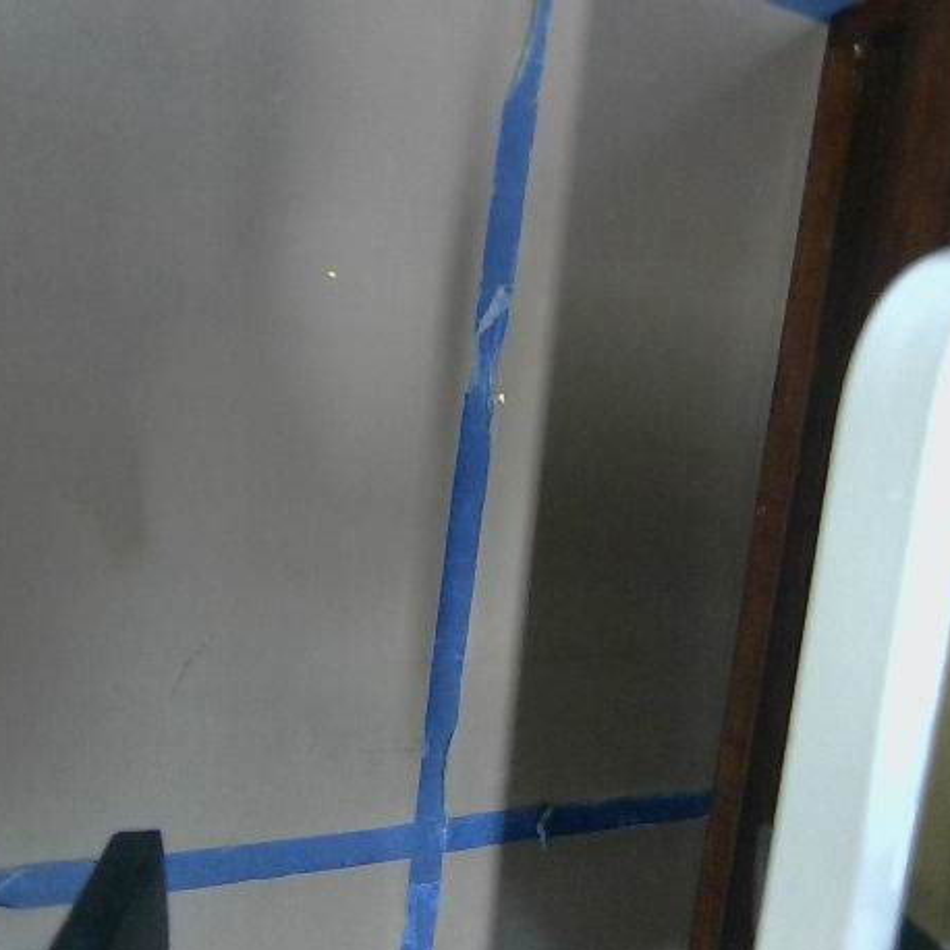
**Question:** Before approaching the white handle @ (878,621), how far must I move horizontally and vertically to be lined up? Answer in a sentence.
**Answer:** To aim the arm at the white handle @ (878,621), jog it 2.4 inches to the right and 1.6 inches up.

